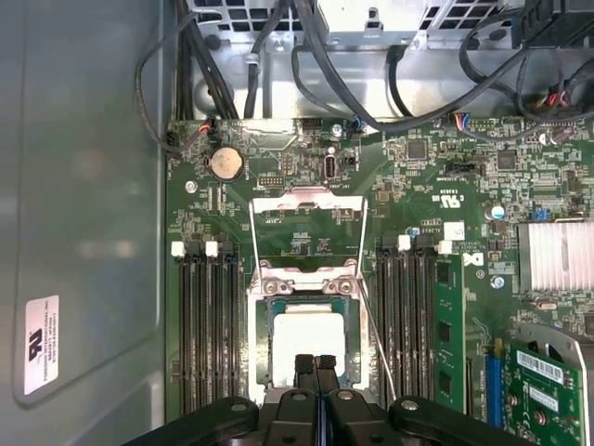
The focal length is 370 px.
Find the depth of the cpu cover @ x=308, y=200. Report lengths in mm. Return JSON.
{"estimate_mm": 233}
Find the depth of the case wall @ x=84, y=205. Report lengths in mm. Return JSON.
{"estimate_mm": 150}
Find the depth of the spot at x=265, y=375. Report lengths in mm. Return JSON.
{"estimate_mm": 228}
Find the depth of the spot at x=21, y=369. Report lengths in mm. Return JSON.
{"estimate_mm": 115}
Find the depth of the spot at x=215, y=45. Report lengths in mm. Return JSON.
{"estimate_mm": 258}
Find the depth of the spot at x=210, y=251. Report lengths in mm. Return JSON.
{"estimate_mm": 218}
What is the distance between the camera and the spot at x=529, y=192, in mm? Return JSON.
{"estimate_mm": 236}
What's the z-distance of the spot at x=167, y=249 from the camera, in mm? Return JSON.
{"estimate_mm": 234}
